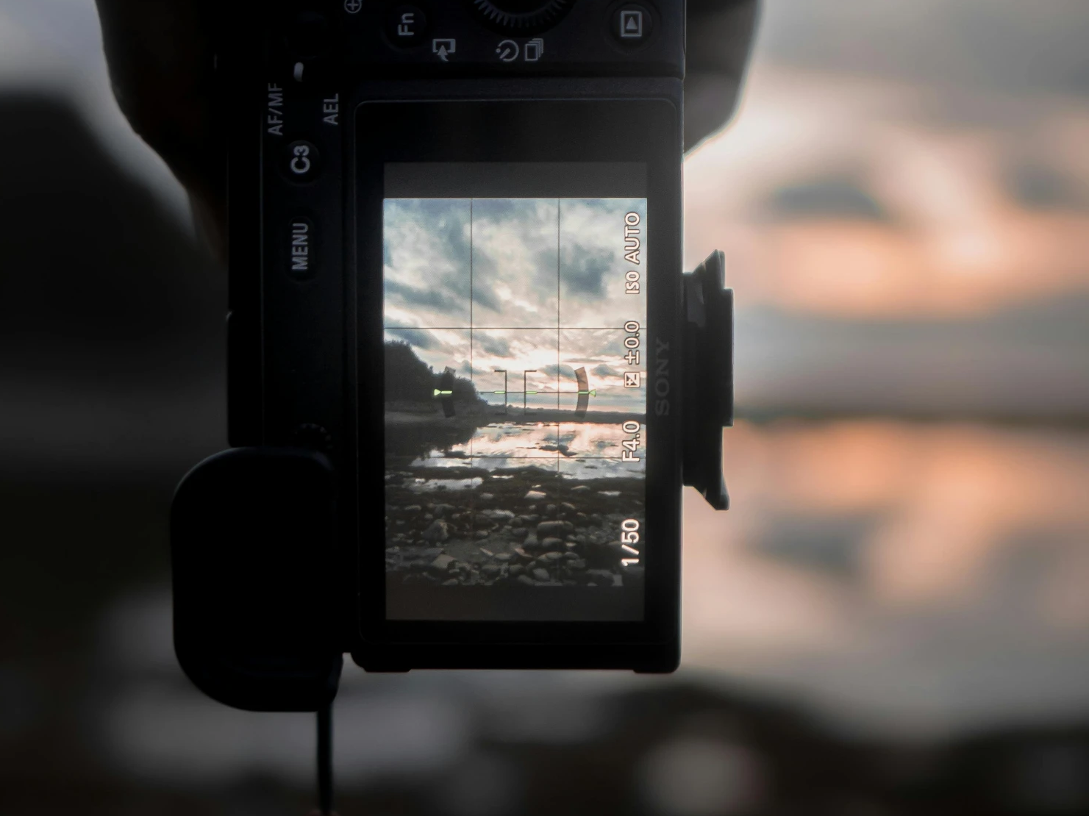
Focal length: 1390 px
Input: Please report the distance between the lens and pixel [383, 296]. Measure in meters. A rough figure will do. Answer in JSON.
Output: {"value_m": 0.20}
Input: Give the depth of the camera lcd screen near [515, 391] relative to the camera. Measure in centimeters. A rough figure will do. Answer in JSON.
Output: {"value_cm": 20}
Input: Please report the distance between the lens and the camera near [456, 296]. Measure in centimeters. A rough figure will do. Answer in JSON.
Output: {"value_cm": 20}
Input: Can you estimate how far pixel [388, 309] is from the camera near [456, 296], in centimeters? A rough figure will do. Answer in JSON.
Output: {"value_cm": 1}
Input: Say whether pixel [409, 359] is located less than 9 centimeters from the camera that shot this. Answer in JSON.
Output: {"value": false}
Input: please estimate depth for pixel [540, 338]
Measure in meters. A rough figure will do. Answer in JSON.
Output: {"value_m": 0.20}
